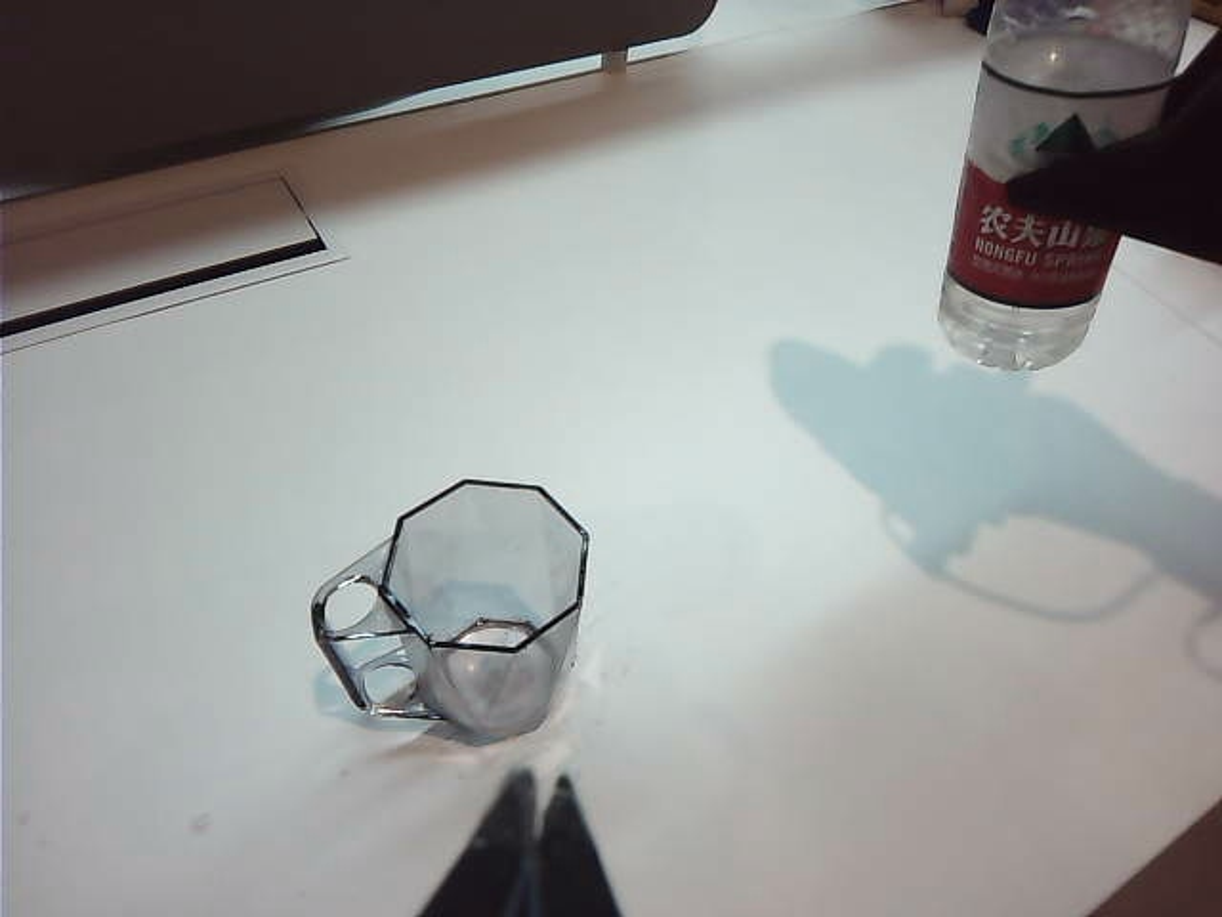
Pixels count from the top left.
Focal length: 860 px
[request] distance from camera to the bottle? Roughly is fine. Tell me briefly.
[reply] The bottle sits 32 cm from the camera.
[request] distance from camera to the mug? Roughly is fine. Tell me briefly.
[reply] The mug sits 42 cm from the camera.
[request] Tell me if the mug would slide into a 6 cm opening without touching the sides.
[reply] no
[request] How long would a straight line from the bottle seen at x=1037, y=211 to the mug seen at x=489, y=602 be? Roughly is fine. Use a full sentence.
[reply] The distance separating the bottle and the mug is roughly 29 cm.
